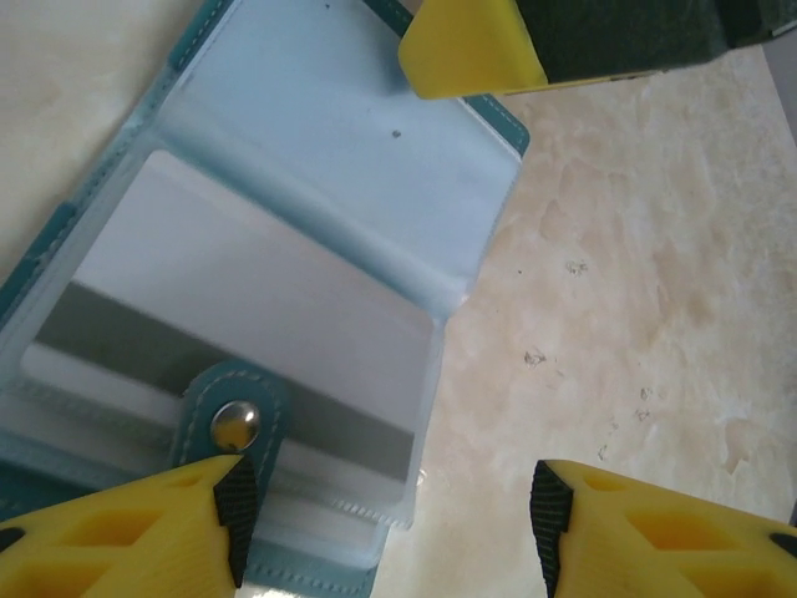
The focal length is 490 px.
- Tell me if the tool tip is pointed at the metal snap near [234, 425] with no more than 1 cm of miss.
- no
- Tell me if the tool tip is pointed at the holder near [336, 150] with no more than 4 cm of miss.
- no
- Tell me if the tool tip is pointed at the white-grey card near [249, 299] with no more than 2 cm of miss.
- no
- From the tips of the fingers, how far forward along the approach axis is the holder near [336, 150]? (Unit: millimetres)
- 65 mm
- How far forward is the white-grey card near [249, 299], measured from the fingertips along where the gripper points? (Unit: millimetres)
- 27 mm
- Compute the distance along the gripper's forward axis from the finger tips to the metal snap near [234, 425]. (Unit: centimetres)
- 0.5 cm
